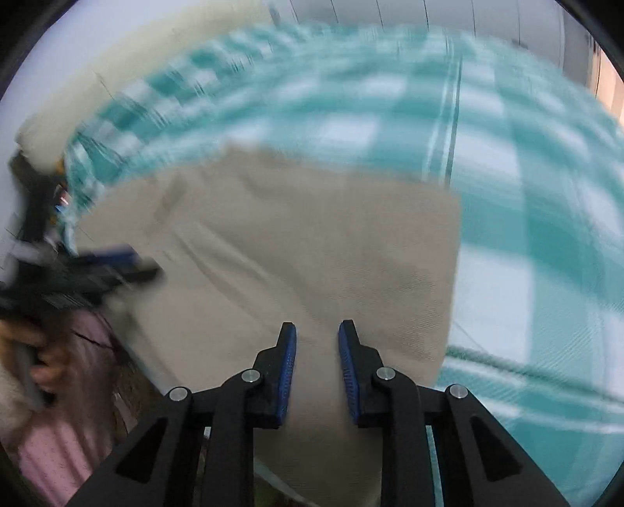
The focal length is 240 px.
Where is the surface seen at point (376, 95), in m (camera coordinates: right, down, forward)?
(0.095, -0.270, 0.296)

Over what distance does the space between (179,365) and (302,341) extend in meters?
0.083

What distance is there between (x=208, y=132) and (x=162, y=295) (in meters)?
0.384

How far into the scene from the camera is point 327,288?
5.48 inches

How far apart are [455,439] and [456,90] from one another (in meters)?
0.446

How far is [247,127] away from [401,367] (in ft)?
1.321

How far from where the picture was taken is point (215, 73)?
586 millimetres

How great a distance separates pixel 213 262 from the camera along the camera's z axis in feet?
0.567

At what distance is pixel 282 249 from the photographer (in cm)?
16.1

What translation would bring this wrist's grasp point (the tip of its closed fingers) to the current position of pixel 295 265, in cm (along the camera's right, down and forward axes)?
(-1.4, -3.9, 2.3)

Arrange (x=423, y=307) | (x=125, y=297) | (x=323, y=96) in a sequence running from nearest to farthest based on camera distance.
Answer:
(x=423, y=307) < (x=125, y=297) < (x=323, y=96)

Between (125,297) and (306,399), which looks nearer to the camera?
(306,399)

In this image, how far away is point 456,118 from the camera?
22.5 cm

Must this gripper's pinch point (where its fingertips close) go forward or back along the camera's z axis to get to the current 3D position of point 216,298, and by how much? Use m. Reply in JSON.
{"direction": "forward", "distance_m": 0.025}

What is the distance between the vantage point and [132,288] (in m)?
0.179

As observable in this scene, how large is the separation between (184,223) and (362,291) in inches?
7.50

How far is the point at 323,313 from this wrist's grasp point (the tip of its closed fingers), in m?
0.012

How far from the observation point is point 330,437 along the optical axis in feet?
0.301

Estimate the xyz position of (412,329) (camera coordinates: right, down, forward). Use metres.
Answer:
(0.049, 0.031, 0.114)

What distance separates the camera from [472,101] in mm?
239

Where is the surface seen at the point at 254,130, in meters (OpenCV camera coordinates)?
(-0.098, -0.220, 0.330)

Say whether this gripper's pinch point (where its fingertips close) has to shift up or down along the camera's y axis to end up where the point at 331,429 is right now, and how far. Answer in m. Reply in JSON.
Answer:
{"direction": "down", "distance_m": 0.038}

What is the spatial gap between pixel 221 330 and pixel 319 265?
0.074 m

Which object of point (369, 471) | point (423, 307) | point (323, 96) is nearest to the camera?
point (369, 471)

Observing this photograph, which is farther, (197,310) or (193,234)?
(193,234)

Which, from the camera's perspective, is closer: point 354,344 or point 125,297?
point 354,344

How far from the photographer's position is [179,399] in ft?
0.204
